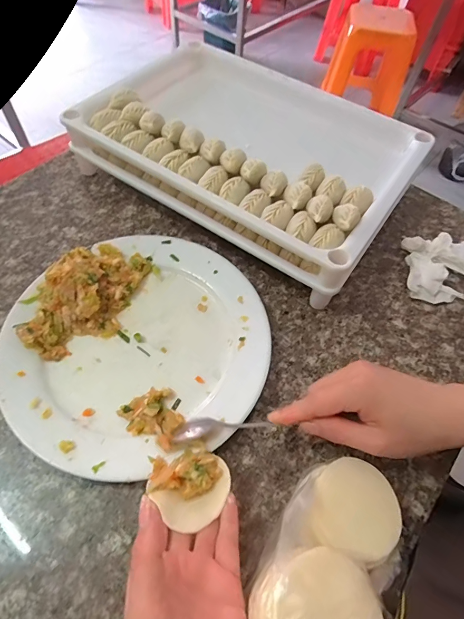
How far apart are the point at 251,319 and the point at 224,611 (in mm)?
228

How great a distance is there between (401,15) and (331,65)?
15.27 inches

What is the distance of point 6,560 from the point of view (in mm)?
280

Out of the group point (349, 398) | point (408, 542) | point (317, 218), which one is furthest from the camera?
point (317, 218)

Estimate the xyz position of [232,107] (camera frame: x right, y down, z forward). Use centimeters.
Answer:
(0.0, -28.9, 53.4)

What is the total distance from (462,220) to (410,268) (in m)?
0.135

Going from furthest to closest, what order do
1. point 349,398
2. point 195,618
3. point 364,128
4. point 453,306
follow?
point 364,128
point 453,306
point 349,398
point 195,618

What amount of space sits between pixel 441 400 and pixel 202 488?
18.9cm

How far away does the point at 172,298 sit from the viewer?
0.395m

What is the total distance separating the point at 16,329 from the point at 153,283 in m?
0.137

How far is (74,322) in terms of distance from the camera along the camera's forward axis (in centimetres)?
36.2

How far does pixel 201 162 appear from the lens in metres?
0.418

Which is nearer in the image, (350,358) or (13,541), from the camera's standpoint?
(13,541)

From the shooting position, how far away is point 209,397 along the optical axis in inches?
13.44

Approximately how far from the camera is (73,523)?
295 millimetres

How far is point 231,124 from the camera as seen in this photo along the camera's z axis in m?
0.550

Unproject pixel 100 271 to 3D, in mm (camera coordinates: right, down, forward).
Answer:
(-132, -38, 374)

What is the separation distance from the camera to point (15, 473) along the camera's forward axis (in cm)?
31.0

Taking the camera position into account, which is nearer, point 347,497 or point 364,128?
point 347,497

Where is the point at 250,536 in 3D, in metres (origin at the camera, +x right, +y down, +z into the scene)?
(0.015, 0.180, 0.295)

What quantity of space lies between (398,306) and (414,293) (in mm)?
27

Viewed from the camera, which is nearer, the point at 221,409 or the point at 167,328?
the point at 221,409

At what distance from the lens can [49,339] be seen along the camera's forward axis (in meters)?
0.350
